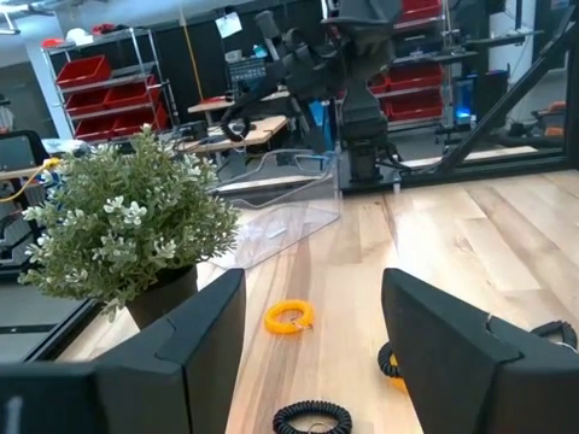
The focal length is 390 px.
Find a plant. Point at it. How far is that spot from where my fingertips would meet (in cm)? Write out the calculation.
Where the fingertips would meet: pixel (316, 288), depth ~ 11.0 cm
Plant: pixel (130, 215), depth ~ 31.8 cm
Forward = object depth - fingertip depth = 31.8 - 11.0 = 20.8 cm
Right of the fingertips ~ -13.2 cm
Down from the fingertips ~ -2.3 cm
Distance = sqrt(forward**2 + right**2 + down**2) = sqrt(20.8**2 + (-13.2)**2 + (-2.3)**2) = 24.7 cm
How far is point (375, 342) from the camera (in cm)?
37.8
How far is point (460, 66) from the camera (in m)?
4.01
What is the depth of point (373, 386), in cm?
33.1
